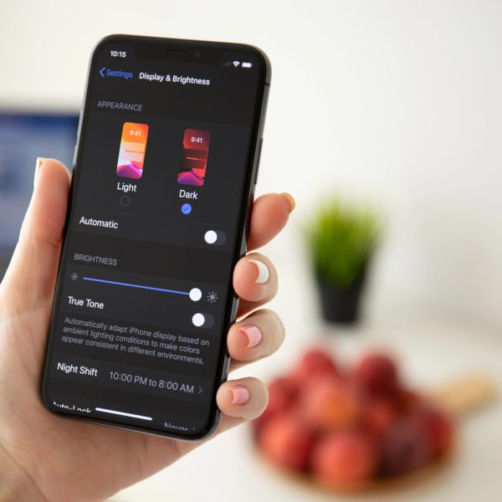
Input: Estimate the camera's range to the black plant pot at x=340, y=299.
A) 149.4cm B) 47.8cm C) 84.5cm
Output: A) 149.4cm
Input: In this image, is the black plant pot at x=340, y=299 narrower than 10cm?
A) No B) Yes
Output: B) Yes
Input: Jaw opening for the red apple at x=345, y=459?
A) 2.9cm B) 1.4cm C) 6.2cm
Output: C) 6.2cm
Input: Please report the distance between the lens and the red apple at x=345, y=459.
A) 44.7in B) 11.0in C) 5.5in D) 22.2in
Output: A) 44.7in
